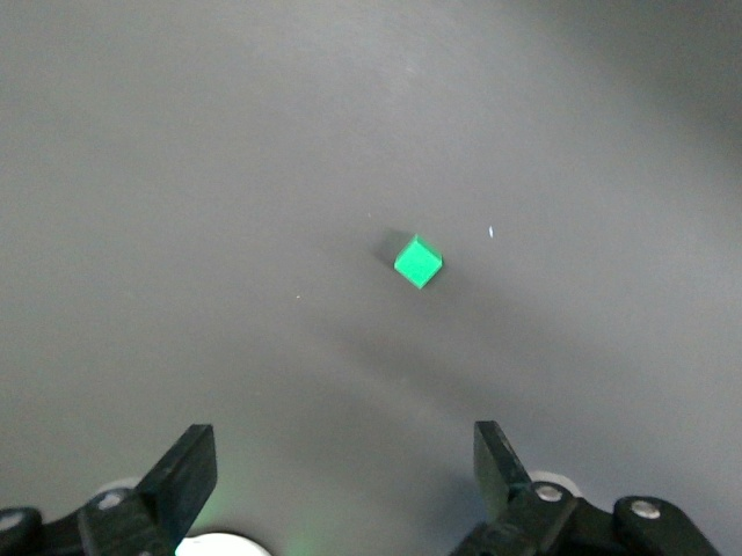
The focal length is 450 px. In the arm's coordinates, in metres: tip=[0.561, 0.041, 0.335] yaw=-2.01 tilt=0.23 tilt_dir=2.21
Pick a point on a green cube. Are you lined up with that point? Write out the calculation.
Green cube: pixel (419, 263)
Where the gripper would land: (398, 251)
Offset right in the picture: about 0.022 m
Offset up in the picture: about -0.009 m
Picture right, in the arm's axes = (cos(yaw), sin(yaw)) = (cos(-2.01), sin(-2.01)) = (-0.425, -0.905)
Picture up, in the arm's axes = (-sin(yaw), cos(yaw)) = (0.905, -0.425)
Move = offset right * picture right + offset up * picture up = 0.022 * (-0.425, -0.905) + (-0.009) * (0.905, -0.425) = (-0.017, -0.016) m
New position = tip + move = (0.561, 0.041) + (-0.017, -0.016) = (0.544, 0.025) m
Distance to move = sqrt((-0.017)^2 + (-0.016)^2) = 0.023 m
Lined up (within 0.02 m)? 0.023 >= 0.02, so no
